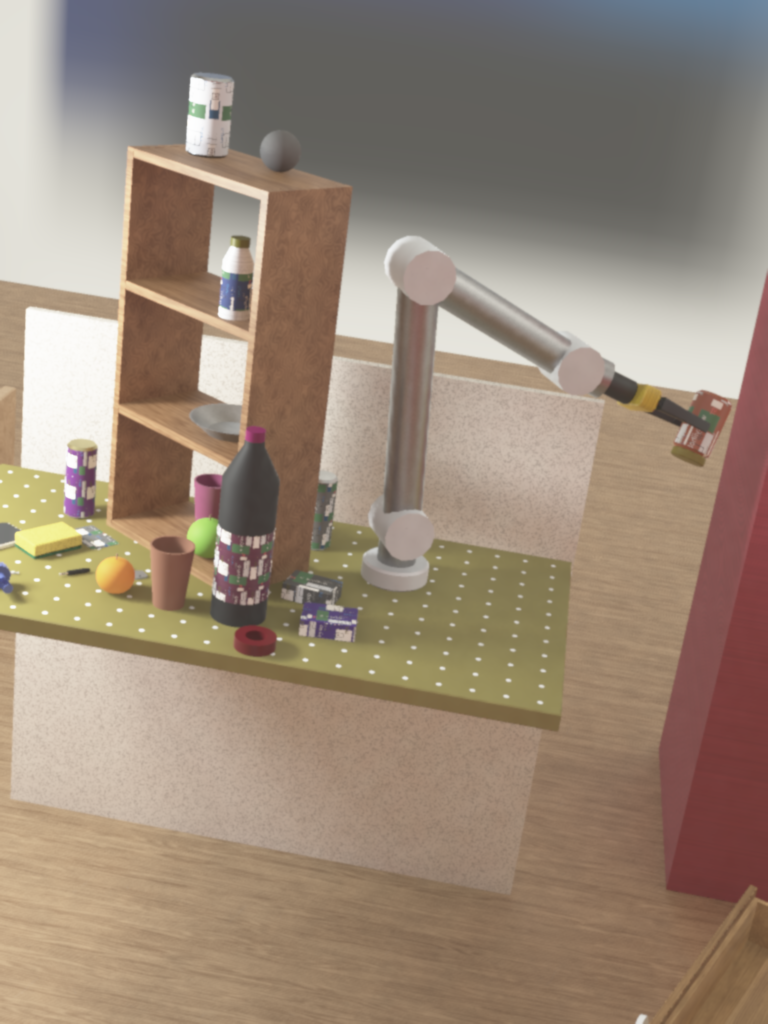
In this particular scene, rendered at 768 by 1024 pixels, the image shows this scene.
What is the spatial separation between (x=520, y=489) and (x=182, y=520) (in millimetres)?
642

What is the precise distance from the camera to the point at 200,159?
2.31 meters

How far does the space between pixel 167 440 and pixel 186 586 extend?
381mm

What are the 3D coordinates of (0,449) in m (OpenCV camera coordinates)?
(-1.033, -0.168, 3.992)

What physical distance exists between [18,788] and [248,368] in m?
1.40

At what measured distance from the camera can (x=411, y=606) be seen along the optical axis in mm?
2438

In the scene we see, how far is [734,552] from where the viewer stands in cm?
306.1

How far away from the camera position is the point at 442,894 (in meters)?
3.10

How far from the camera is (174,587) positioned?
90.46 inches

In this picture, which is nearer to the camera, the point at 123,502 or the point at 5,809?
the point at 123,502

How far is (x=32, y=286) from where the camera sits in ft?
22.97

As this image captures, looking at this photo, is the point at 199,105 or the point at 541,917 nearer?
the point at 199,105

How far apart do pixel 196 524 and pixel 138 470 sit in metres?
0.19

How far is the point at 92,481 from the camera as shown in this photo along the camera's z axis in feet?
8.45

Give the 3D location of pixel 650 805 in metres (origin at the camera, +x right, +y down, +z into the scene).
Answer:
(0.633, 0.697, 3.518)

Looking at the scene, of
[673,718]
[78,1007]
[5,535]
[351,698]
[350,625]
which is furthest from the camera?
[673,718]

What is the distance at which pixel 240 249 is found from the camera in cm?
224.2
